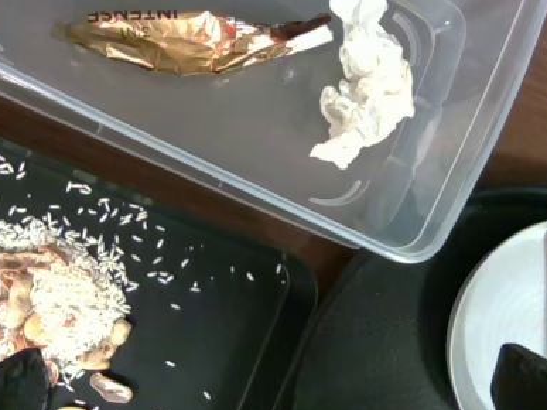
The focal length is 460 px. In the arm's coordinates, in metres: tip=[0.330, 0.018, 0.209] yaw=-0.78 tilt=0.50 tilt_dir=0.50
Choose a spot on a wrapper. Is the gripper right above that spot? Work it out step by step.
Wrapper: pixel (168, 40)
Spot straight below the gripper: (222, 265)
Gap right in the image: about -0.035 m
Gap up in the image: about 0.139 m
Image right, in the arm's axes = (cos(yaw), sin(yaw)) = (cos(-0.78), sin(-0.78)) = (0.711, -0.703)
Image up, in the arm's axes = (-sin(yaw), cos(yaw)) = (0.703, 0.711)
Move = gap right * image right + gap up * image up = -0.035 * (0.711, -0.703) + 0.139 * (0.703, 0.711) = (0.073, 0.123) m
Goal = tip + move = (0.330, 0.018) + (0.073, 0.123) = (0.403, 0.141) m
Length of the move = sqrt(0.073^2 + 0.123^2) = 0.143 m
Lined up (within 0.02 m)? 0.143 >= 0.02, so no
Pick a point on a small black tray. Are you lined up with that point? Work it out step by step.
Small black tray: pixel (232, 334)
Spot straight below the gripper: (222, 265)
Gap right in the image: about 0.008 m
Gap up in the image: about -0.047 m
Image right, in the arm's axes = (cos(yaw), sin(yaw)) = (cos(-0.78), sin(-0.78)) = (0.711, -0.703)
Image up, in the arm's axes = (-sin(yaw), cos(yaw)) = (0.703, 0.711)
Move = gap right * image right + gap up * image up = 0.008 * (0.711, -0.703) + (-0.047) * (0.703, 0.711) = (-0.027, -0.039) m
Goal = tip + move = (0.330, 0.018) + (-0.027, -0.039) = (0.303, -0.021) m
Length of the move = sqrt((-0.027)^2 + (-0.039)^2) = 0.047 m
Lined up (within 0.02 m)? 0.047 >= 0.02, so no
